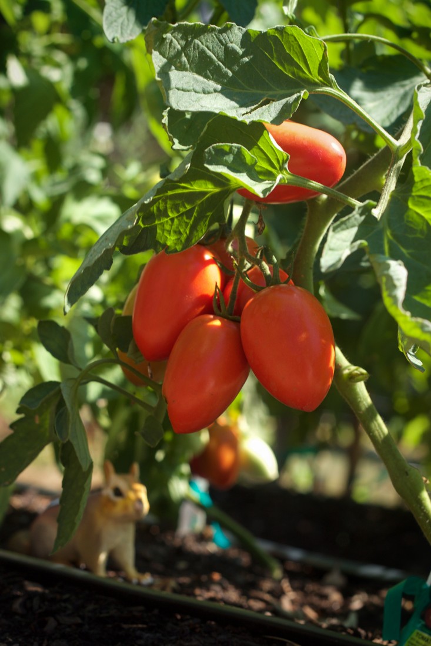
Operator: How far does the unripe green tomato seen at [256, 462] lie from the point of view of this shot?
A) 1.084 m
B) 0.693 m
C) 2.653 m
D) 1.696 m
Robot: A) 1.084 m
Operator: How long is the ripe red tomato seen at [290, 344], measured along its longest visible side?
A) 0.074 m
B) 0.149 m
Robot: A) 0.074 m
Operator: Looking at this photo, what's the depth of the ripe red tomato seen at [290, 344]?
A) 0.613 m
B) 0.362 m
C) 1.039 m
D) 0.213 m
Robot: A) 0.613 m
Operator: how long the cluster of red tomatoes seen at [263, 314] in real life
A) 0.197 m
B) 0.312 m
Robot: A) 0.197 m
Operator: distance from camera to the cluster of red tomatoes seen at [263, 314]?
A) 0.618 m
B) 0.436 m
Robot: A) 0.618 m
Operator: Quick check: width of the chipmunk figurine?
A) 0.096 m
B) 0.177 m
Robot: A) 0.096 m
